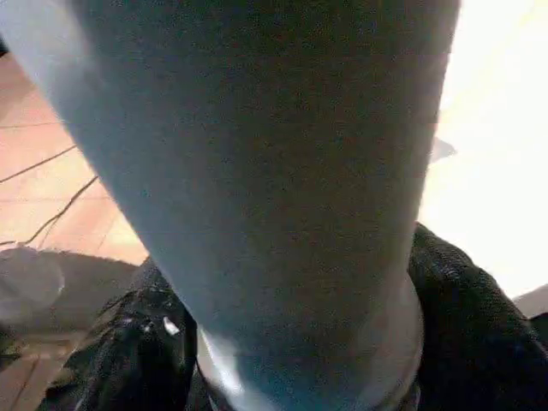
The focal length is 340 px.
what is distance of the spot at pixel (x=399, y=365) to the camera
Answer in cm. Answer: 7.0 cm from the camera.
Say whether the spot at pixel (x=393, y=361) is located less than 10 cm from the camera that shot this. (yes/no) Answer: Yes.
